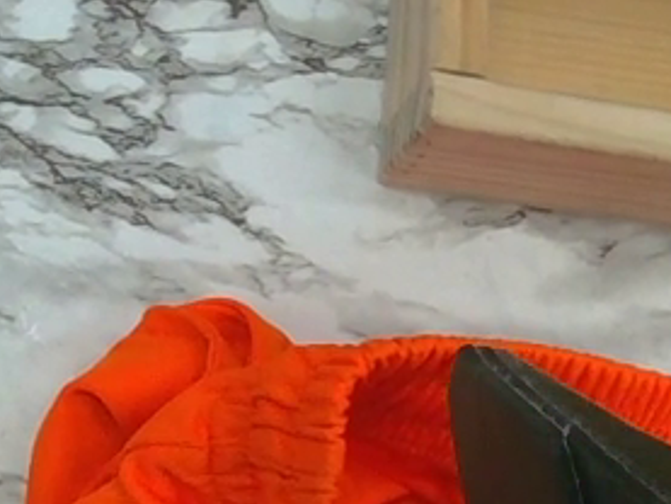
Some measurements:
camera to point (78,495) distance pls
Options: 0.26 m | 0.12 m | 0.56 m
0.26 m
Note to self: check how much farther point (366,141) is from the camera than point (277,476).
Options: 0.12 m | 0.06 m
0.12 m
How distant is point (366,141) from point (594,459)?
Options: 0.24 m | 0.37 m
0.24 m
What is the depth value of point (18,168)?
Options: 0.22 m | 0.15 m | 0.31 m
0.31 m
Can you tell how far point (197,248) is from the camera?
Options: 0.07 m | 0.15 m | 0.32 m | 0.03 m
0.32 m
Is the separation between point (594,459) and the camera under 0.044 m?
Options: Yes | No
No
